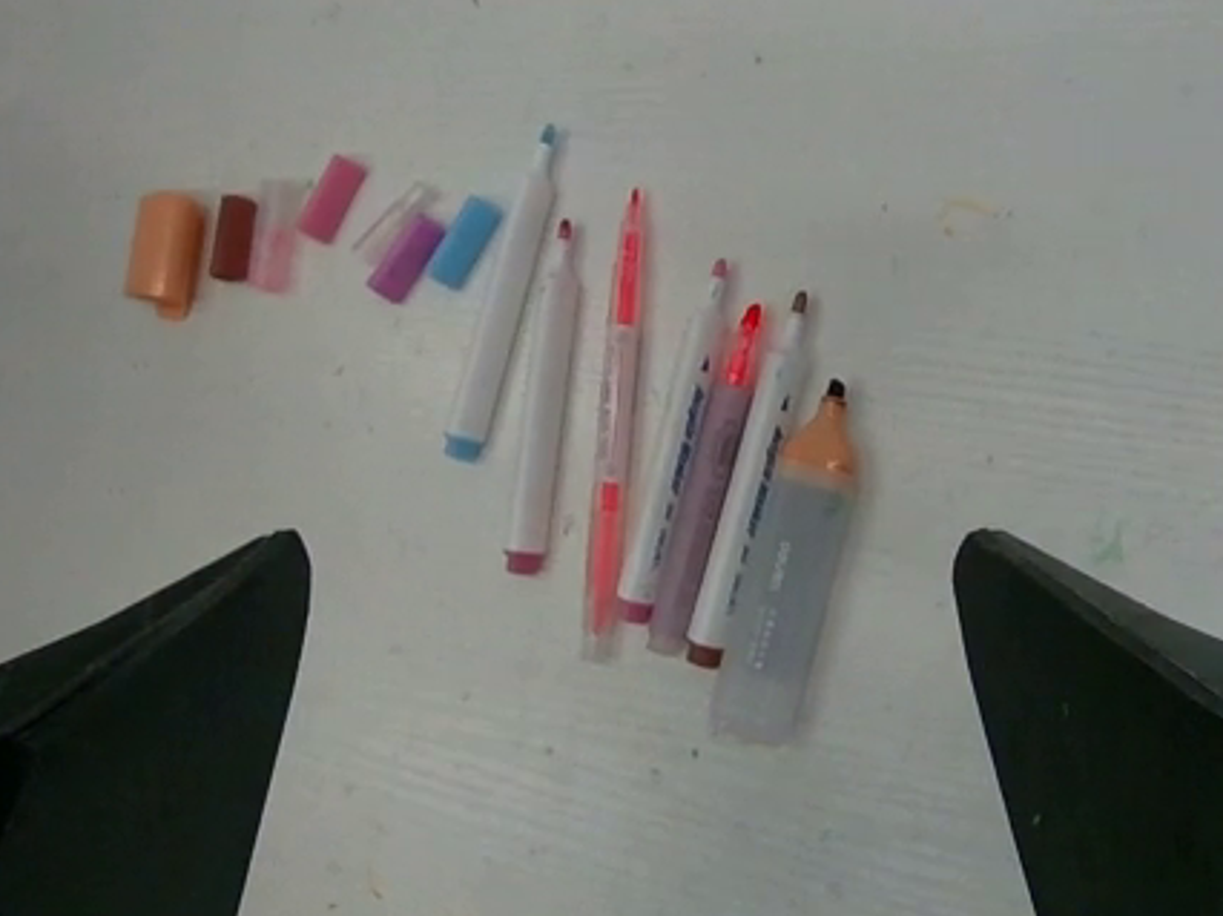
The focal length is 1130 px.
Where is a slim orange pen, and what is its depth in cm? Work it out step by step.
Location: (627, 279)
Edges: (597, 659), (634, 190)
Span in pixels = √((634 − 597)² + (659 − 190)²) = 470 px
Physical span ≈ 14.5 cm
Depth = focal length × physical span ÷ span in pixels = 1130 × 14.5 ÷ 470 = 34.9 cm
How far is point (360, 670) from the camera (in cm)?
36.8
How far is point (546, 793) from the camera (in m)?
0.340
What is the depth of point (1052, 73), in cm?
32.3
